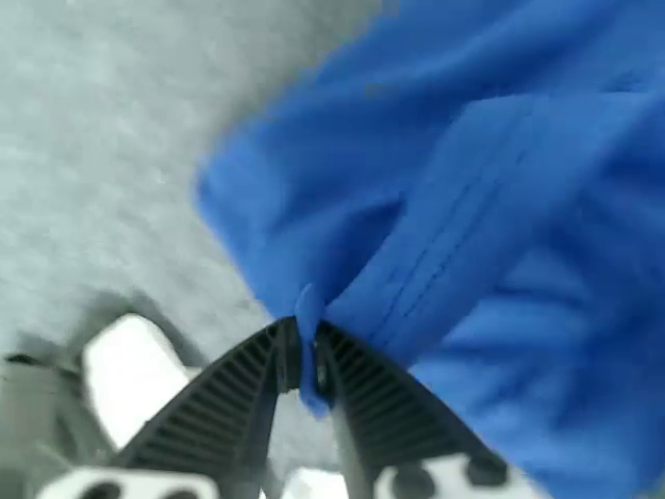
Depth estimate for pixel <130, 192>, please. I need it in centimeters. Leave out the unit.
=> 24.0
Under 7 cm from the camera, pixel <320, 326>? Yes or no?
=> no
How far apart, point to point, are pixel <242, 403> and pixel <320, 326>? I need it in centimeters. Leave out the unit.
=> 3.8
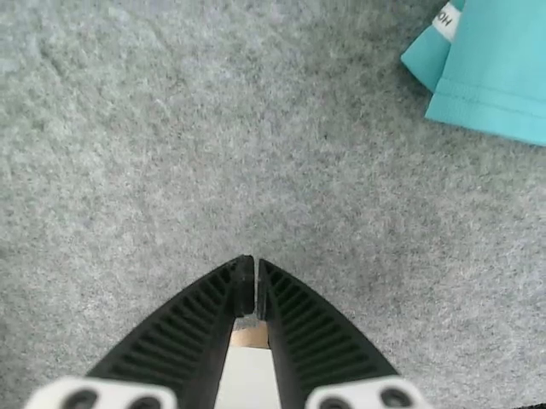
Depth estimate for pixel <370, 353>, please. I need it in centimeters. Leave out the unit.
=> 8.9
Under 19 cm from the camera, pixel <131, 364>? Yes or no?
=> yes
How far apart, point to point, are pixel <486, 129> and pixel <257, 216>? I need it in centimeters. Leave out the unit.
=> 11.6
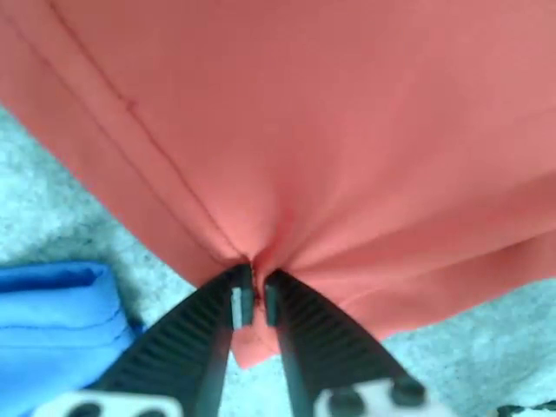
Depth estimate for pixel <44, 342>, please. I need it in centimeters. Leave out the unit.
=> 10.6
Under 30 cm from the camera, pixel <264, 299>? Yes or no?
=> yes
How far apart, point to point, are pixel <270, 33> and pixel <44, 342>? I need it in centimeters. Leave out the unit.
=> 9.8
